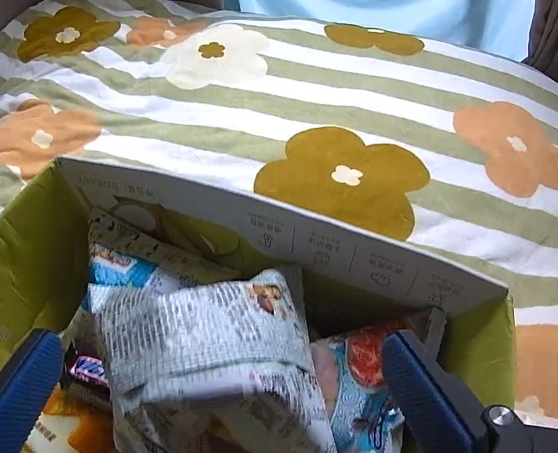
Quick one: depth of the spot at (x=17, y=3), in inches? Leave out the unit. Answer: 35.7
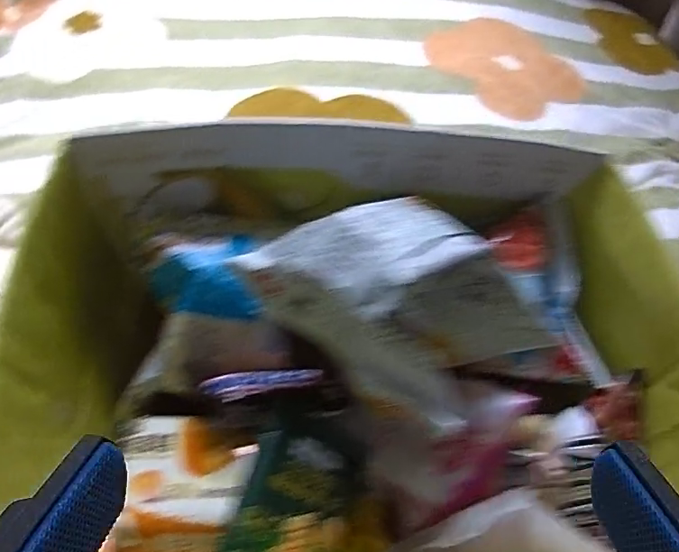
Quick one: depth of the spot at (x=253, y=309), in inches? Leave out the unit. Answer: 10.9
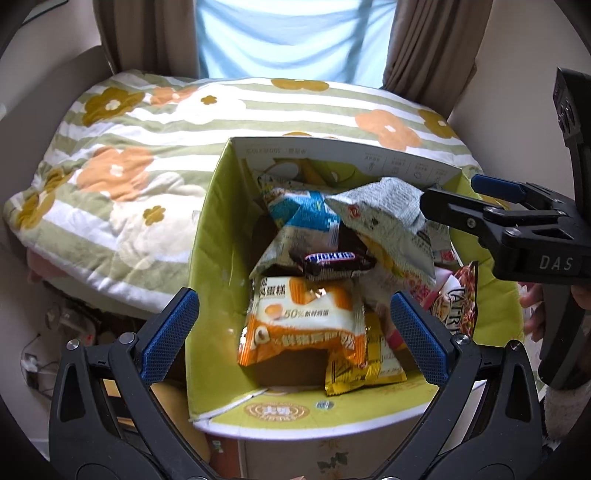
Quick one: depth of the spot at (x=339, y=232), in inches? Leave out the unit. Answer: 9.4
